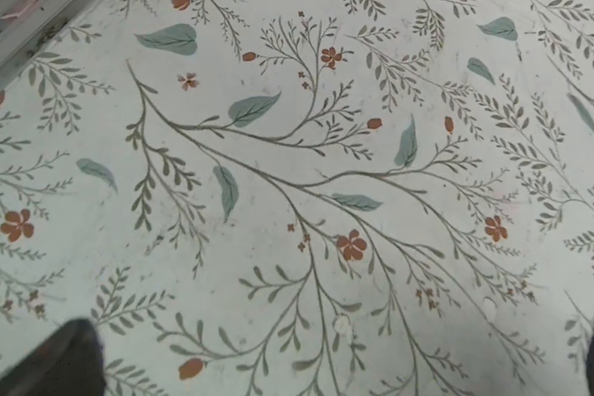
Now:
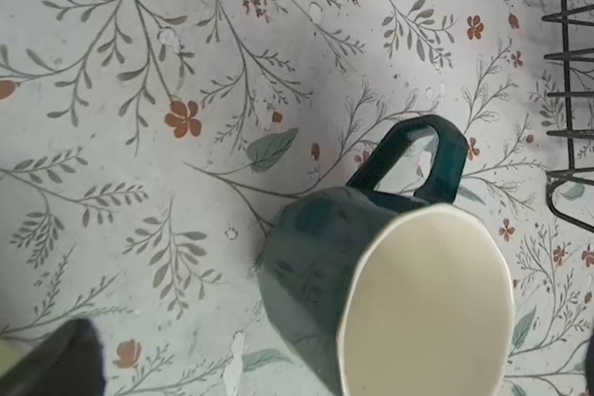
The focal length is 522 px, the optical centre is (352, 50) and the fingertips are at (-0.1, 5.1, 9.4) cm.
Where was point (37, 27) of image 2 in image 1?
[228, 304]
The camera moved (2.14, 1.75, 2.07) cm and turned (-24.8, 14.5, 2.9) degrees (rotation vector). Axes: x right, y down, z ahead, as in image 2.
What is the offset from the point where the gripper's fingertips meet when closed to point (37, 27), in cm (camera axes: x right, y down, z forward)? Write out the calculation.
Same point in image 1: (228, 304)
Lens distortion: small
Corrected for the turn = (228, 304) rotated by (24.8, -14.5, -2.9) degrees = (105, 79)
Disparity in x = 105 - 37 = 68 px
Pixels from centre = 105 - 352 = -247 px
Depth = (focal length * move right - pixels from centre * move ahead) / disparity = (522 * 2.14 - (-247) * 2.07) / 68 = (1117.08 - (-511.29)) / 68 = 1628.37 / 68 = 23.9 cm
Right of the camera = (x - centre x) * depth / focal length = (37 - 352) * 23.9 / 522 = -14.4 cm
Down from the camera = (y - centre y) * depth / focal length = (27 - 50) * 23.9 / 522 = -1.1 cm
Offset = (right, down, depth) - fingertips = (-14.4, -1.1, 23.9) - (-0.1, 5.1, 9.4) = (-14.3, -6.2, 14.5) cm
Would the fingertips close on that exact spot? no
